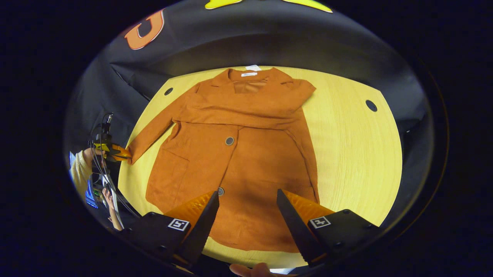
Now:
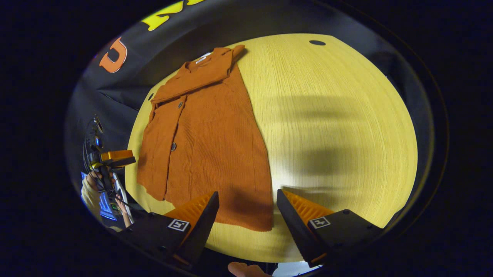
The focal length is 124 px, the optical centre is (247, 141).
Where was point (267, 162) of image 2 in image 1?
hidden
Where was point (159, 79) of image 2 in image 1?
[184, 72]
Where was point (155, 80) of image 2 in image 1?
[177, 72]
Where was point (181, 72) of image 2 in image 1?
[220, 80]
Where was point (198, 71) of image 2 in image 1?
[250, 95]
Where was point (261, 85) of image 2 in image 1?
[323, 156]
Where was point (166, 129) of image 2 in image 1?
[204, 163]
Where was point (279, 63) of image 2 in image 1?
[340, 132]
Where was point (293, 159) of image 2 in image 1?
hidden
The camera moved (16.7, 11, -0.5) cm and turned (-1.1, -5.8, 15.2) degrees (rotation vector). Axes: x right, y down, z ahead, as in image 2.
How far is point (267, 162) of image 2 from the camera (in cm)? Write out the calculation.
Same point in image 1: hidden, so can't triangulate
Depth by eye: about 16.4 cm
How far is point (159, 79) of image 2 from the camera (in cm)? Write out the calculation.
Same point in image 1: (184, 72)
Lens distortion: too large to triangulate
Depth by eye: about 53.6 cm
